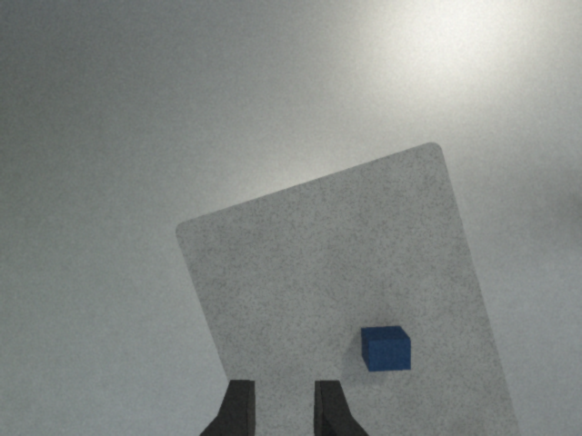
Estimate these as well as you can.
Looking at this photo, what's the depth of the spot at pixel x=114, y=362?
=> 43.9cm
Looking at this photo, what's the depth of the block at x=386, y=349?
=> 40.7cm
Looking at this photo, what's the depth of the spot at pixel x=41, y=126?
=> 41.1cm
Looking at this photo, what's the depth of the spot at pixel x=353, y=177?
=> 42.6cm
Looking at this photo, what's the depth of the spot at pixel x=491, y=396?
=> 45.5cm
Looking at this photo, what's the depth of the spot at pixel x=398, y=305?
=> 44.1cm
